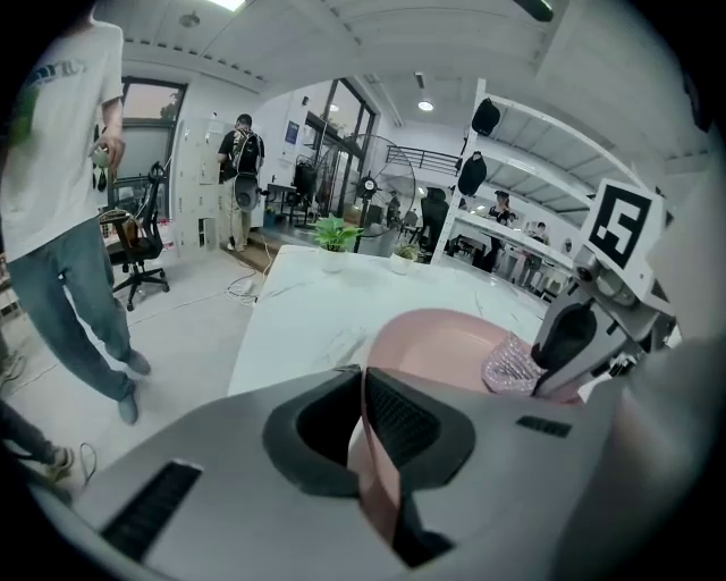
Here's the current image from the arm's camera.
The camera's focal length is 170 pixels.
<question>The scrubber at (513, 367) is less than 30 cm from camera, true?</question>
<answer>Yep</answer>
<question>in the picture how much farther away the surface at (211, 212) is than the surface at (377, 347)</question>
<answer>~170.3 cm</answer>
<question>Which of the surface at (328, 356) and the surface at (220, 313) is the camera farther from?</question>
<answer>The surface at (220, 313)</answer>
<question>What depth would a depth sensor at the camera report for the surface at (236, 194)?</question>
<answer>~166.3 cm</answer>
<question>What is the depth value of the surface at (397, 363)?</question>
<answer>~15.1 cm</answer>
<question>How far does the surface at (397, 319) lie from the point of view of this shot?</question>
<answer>~17.0 cm</answer>
